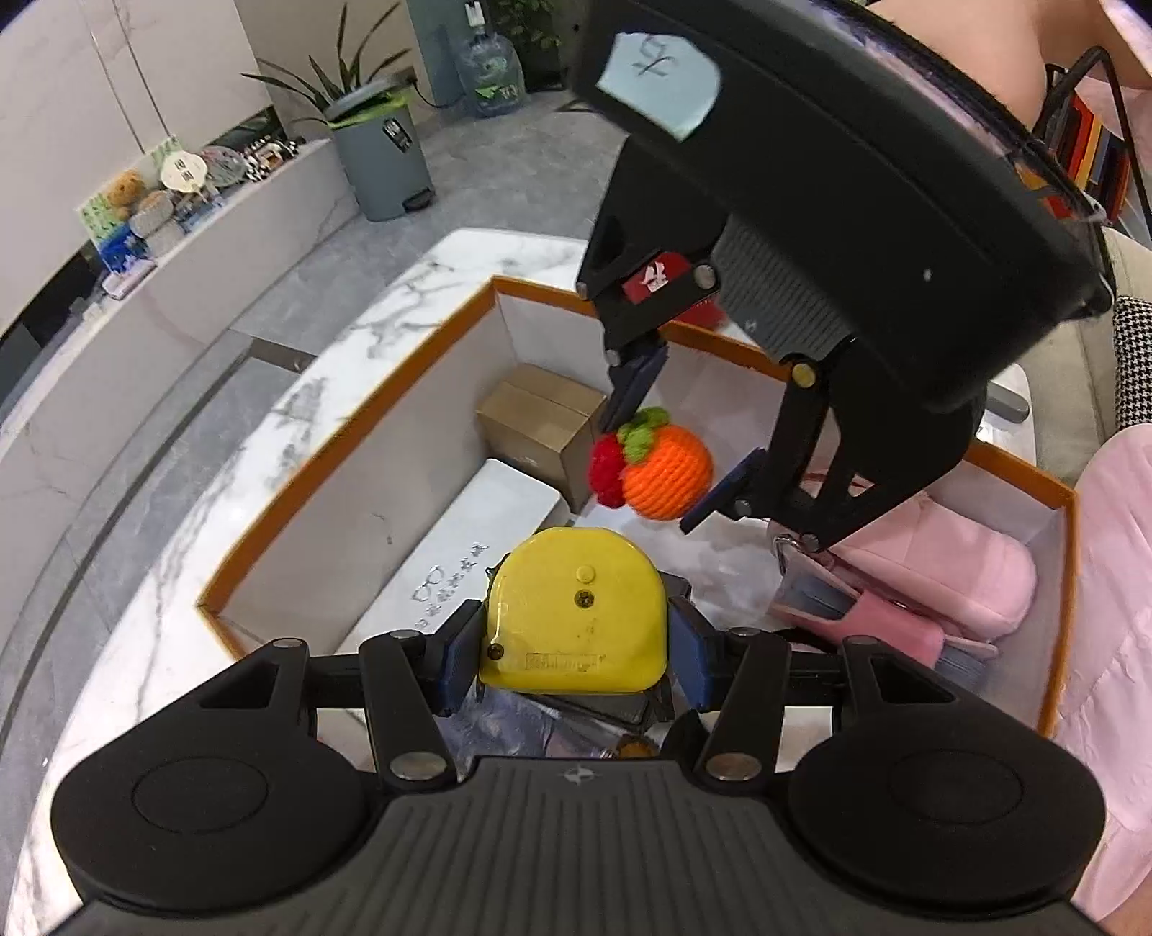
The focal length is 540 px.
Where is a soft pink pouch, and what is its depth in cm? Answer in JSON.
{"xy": [965, 570], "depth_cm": 16.5}
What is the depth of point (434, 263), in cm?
49.6
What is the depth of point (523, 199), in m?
1.335
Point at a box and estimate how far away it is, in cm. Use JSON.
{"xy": [538, 420], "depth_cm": 27.6}
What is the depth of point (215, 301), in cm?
119.4
